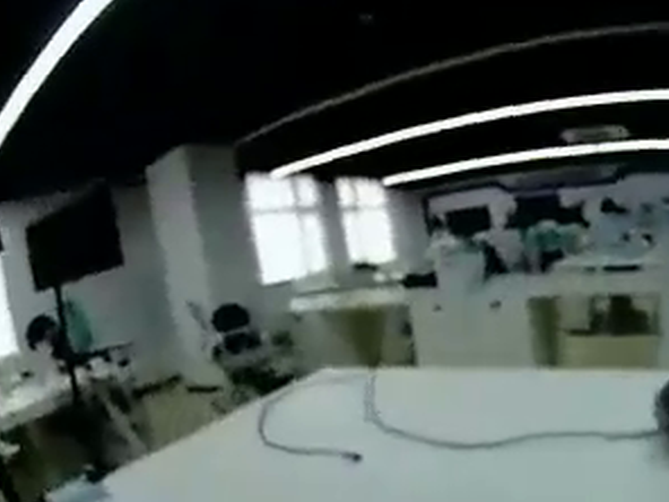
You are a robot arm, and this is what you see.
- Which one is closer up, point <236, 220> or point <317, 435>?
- Point <317, 435>.
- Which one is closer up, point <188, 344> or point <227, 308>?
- Point <227, 308>.
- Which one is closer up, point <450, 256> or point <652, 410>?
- Point <652, 410>.
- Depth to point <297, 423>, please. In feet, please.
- Maybe 3.2 ft.
